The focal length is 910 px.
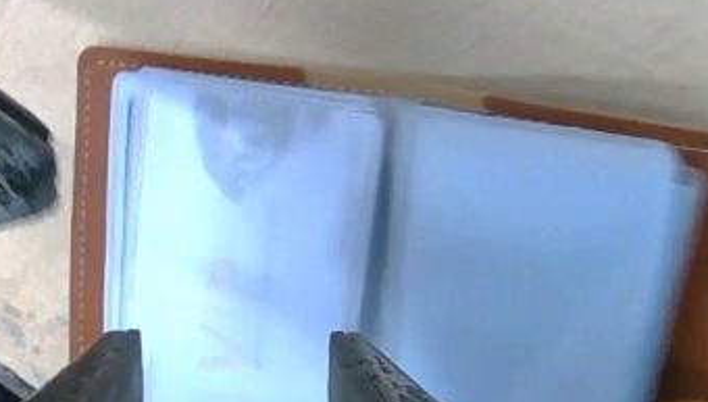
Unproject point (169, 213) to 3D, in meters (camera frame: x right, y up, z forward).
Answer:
(-0.042, -0.003, 0.201)

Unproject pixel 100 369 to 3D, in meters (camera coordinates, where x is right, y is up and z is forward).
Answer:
(-0.033, -0.022, 0.115)

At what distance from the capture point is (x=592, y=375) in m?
0.145

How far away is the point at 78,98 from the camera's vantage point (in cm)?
21.7

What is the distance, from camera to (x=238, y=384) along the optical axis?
0.653 ft

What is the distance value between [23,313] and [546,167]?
154 millimetres

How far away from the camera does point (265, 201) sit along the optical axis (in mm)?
189

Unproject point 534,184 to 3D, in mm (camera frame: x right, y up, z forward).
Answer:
(28, 3, 147)

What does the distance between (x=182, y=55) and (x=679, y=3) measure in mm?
104

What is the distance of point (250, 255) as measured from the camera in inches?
7.60

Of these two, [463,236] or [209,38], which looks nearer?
[463,236]

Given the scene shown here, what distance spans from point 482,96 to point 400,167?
22 millimetres

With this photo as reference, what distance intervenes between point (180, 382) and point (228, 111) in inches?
2.51

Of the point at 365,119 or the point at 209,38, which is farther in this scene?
the point at 209,38

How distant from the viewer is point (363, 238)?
18.2 centimetres

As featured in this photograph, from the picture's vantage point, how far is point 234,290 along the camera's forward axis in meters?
0.196

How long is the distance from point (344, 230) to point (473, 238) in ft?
0.087

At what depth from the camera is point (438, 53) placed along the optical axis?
184 mm

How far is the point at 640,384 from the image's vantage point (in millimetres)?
142

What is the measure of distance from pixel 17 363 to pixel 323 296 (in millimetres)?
105
